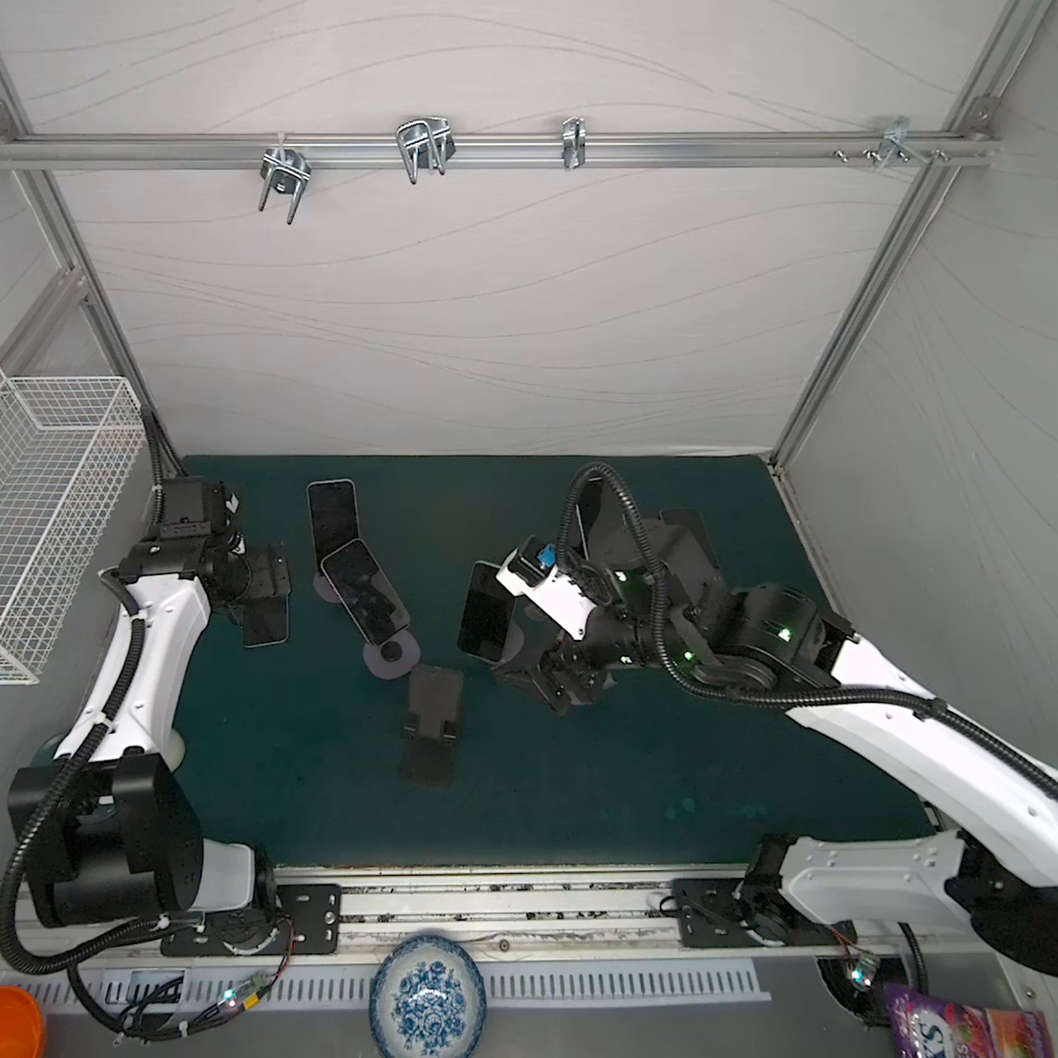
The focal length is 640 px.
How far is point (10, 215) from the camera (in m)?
0.83
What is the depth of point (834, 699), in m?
0.43
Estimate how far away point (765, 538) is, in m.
1.12
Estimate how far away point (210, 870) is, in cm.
55.9
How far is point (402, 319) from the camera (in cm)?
104.3
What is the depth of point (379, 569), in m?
0.93
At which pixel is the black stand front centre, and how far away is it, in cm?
(432, 763), 87.1 cm
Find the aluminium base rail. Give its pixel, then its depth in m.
(802, 910), 0.629 m
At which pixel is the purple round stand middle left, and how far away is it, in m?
(398, 657), 0.975 m
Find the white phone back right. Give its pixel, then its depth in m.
(609, 547), 0.513 m
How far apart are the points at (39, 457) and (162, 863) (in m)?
0.58
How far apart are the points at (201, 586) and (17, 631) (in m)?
0.17
